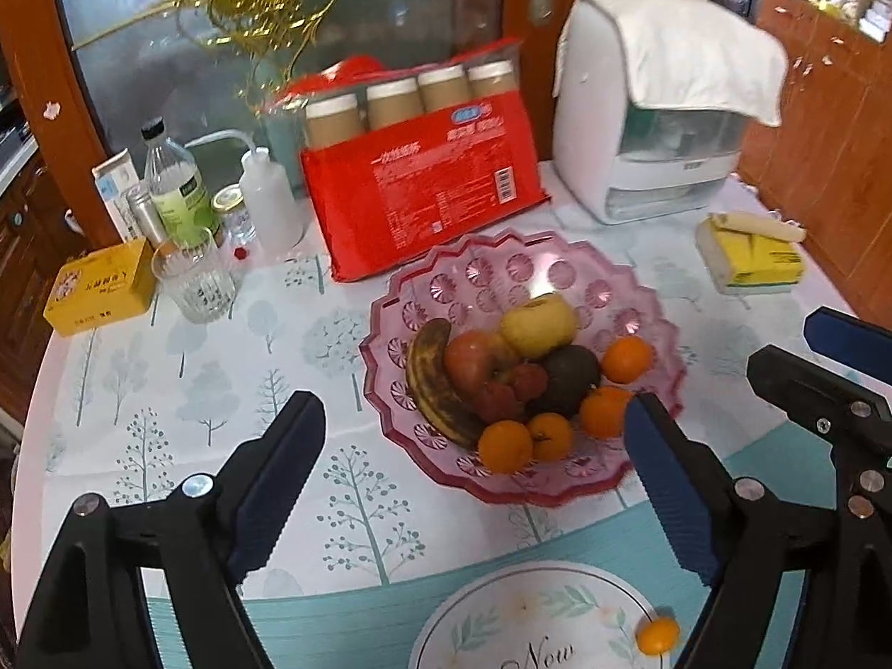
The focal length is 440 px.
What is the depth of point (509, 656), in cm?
23.9
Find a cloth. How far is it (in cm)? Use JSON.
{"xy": [687, 57], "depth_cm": 38.3}
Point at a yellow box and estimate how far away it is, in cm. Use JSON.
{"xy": [98, 283], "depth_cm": 42.2}
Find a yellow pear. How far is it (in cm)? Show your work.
Position in the image: (536, 326)
Opposite edges: (528, 302), (551, 350)
Size in pixels = sqrt((551 - 528)**2 + (350 - 302)**2) = 53 px
Physical size ~ 4.8 cm
Depth = focal length * physical size / size in pixels = 440 * 4.8 / 53 = 39.8 cm
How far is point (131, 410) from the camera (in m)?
0.36
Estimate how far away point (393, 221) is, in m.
0.46
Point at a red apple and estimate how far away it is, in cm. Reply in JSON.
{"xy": [475, 359], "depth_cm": 35.3}
